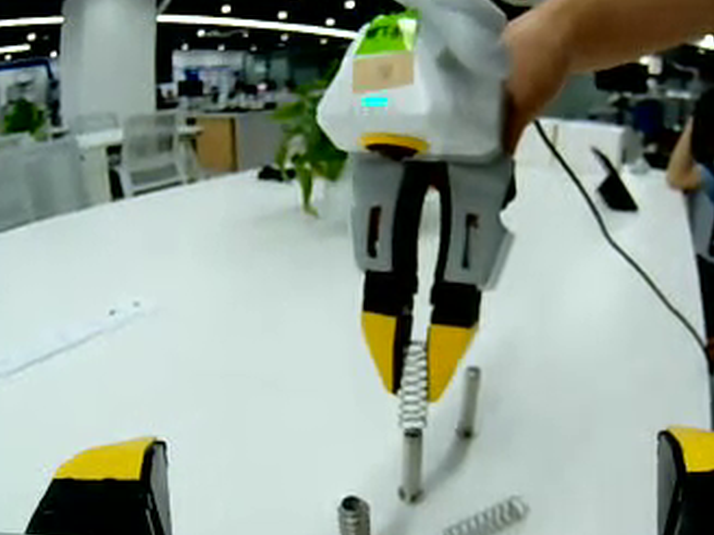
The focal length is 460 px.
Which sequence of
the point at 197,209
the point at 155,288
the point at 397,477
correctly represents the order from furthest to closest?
the point at 197,209, the point at 155,288, the point at 397,477

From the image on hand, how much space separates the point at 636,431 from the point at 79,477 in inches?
14.57

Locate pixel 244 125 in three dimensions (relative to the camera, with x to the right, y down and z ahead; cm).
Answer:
(-115.6, -141.6, 442.5)

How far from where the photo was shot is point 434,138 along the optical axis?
0.560 ft

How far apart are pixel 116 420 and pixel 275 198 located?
2.421ft

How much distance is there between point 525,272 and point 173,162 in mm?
2874

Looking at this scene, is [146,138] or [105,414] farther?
[146,138]

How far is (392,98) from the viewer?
159 millimetres

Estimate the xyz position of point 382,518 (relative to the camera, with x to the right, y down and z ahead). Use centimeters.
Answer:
(1.2, 15.8, 25.9)

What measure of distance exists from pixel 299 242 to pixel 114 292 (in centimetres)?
30.6

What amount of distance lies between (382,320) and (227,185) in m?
0.997

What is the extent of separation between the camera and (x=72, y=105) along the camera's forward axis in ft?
14.697

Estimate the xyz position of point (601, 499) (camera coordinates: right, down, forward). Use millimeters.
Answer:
(158, 160, 250)

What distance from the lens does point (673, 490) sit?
7.1cm

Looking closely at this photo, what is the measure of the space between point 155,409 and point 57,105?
615.5 centimetres

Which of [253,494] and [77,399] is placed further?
[77,399]

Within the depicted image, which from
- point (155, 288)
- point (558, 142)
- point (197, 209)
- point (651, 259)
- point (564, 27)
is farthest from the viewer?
point (558, 142)

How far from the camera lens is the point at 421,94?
15.6 cm

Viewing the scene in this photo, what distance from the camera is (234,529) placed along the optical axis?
24.8cm

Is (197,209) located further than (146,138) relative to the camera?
No

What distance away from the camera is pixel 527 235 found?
767 mm

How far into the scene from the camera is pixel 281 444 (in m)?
0.324

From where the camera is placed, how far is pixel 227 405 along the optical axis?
36.5 centimetres
